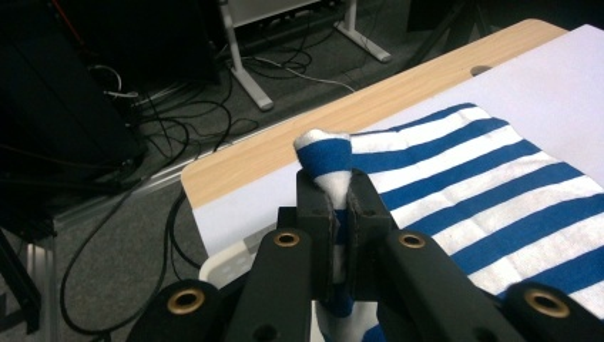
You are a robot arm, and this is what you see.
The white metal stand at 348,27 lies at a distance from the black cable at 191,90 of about 969 mm.
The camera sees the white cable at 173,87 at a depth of 1614 mm.
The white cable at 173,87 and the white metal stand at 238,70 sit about 356 mm from each other.
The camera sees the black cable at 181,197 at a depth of 1208 mm.
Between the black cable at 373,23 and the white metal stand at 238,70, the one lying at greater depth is the black cable.
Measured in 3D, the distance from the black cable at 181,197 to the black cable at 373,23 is 1538 mm.
